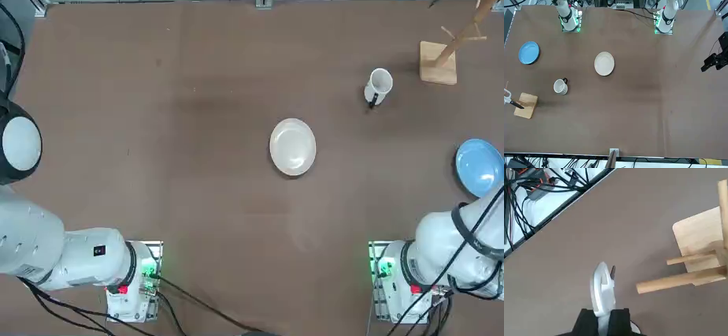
<question>Find the distance between the spot at pixel (714,172) and the camera. [cm]</question>
<answer>42.6 centimeters</answer>
<question>Find the distance between the spot at pixel (679,187) and the camera. [cm]</question>
<answer>45.8 centimeters</answer>
<question>Find the distance between the spot at pixel (569,180) and the camera. [cm]</question>
<answer>58.9 centimeters</answer>
